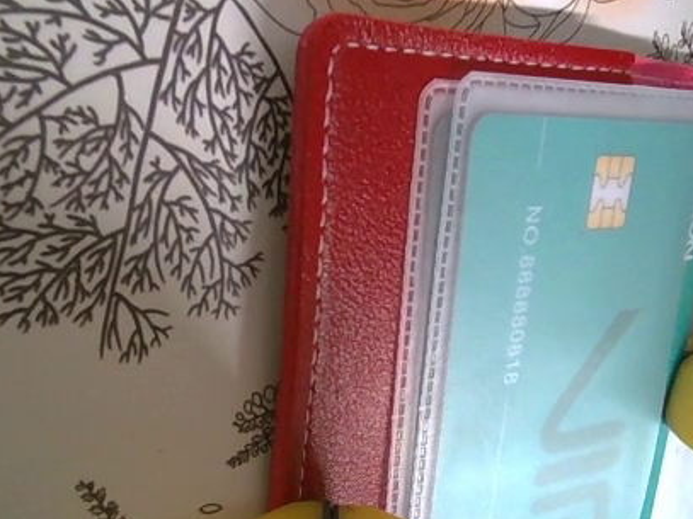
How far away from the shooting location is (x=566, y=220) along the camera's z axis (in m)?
0.099

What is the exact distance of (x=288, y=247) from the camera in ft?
0.272

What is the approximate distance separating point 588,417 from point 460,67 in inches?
2.53

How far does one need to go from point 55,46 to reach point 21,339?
30 millimetres

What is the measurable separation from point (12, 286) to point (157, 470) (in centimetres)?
3.0

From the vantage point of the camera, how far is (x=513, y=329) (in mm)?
98

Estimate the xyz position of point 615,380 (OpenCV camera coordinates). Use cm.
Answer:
(4.6, 2.1, 11.5)

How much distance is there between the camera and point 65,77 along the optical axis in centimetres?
6.7

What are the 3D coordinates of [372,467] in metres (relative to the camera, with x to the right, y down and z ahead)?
(0.004, 0.029, 0.092)

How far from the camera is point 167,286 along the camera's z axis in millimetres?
77

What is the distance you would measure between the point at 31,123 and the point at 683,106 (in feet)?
0.317

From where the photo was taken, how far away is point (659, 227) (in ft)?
0.368

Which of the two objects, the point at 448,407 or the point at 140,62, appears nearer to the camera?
the point at 140,62

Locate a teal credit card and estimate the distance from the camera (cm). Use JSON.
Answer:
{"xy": [567, 346], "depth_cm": 10.6}

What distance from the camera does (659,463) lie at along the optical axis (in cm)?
13.3

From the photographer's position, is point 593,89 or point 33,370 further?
point 593,89

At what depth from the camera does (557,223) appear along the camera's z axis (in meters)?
0.098

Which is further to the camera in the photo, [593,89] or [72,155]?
[593,89]
